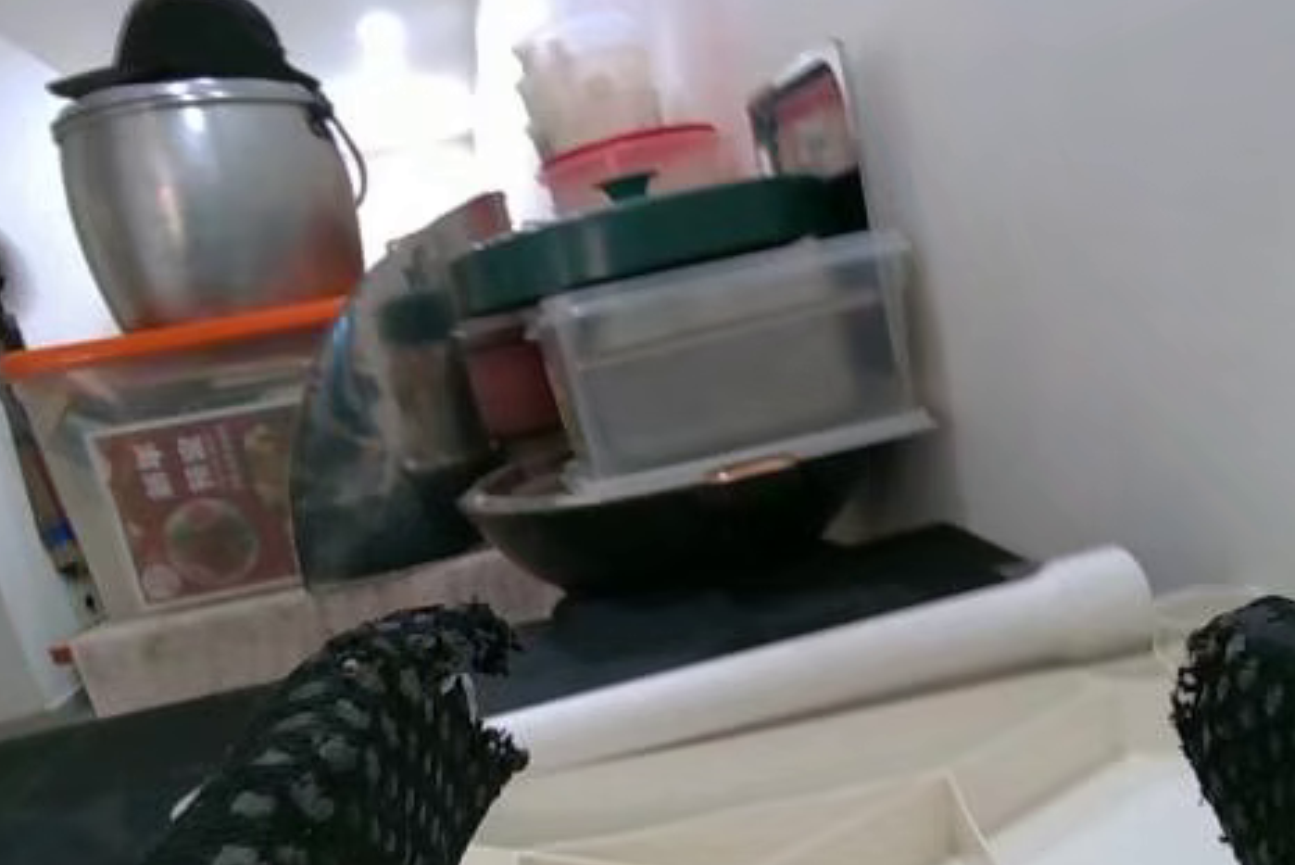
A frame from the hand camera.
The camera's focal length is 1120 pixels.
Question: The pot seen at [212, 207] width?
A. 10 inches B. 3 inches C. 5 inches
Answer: A.

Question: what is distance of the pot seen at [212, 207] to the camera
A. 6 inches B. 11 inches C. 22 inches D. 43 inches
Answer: D.

